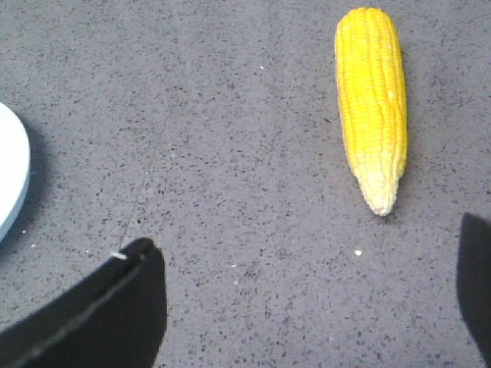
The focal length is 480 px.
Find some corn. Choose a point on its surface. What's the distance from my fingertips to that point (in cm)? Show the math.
Where the fingertips would meet: at (317, 269), depth ≈ 11.7 cm
Corn: at (370, 77), depth ≈ 33.8 cm
Forward = object depth − fingertip depth = 33.8 − 11.7 = 22.1 cm
Right of the fingertips ≈ 4.3 cm
Down from the fingertips ≈ -7.4 cm
Distance = √(forward² + right² + down²) = √(22.1² + 4.3² + (-7.4)²) = 23.7 cm
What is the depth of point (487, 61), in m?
0.418
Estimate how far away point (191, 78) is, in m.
0.400
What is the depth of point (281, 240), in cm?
30.7
